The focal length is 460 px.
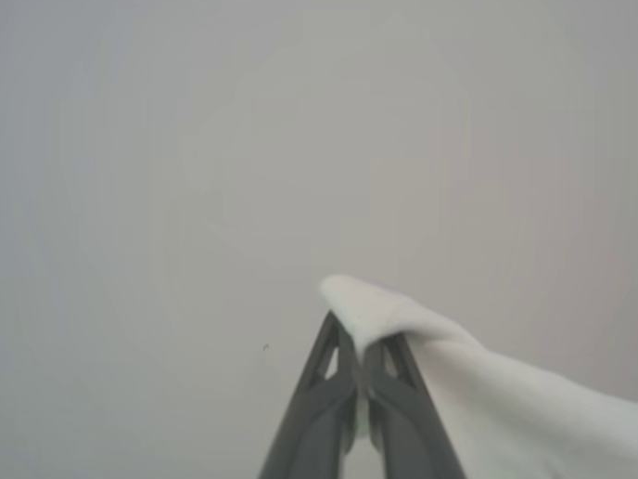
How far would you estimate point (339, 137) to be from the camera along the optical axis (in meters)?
0.37

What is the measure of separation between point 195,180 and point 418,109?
18.8cm

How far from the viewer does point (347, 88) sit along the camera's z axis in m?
0.36

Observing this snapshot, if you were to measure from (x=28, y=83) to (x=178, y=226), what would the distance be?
15.6 centimetres

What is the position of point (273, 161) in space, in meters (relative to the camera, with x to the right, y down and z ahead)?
(-0.036, -0.062, 0.370)

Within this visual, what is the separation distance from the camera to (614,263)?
1.257 ft

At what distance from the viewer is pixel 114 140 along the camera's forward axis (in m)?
0.37

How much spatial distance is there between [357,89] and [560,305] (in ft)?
0.85

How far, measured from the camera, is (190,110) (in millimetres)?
370

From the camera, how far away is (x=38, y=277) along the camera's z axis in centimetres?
38.1

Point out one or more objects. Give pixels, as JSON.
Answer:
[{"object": "garment", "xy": [565, 468]}]

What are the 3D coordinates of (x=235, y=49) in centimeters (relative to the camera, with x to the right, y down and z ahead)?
(-6.4, -14.7, 36.1)

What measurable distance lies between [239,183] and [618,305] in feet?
1.15

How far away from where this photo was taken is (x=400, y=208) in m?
0.38

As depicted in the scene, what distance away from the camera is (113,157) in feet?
1.23
